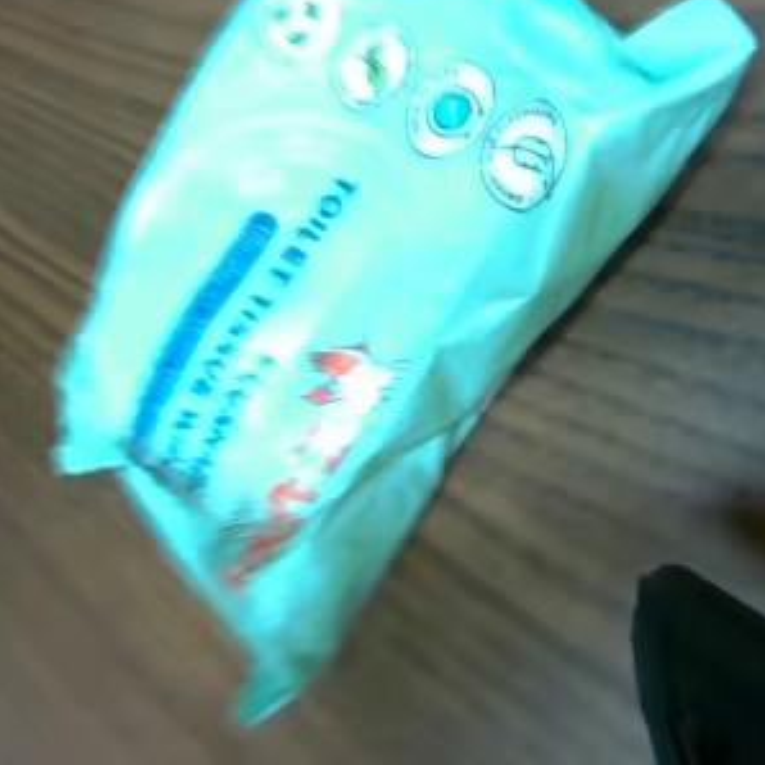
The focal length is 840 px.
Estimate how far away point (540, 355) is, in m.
0.132
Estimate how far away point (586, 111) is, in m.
0.105
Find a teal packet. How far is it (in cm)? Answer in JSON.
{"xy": [427, 139], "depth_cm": 11.3}
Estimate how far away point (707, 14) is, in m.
0.108
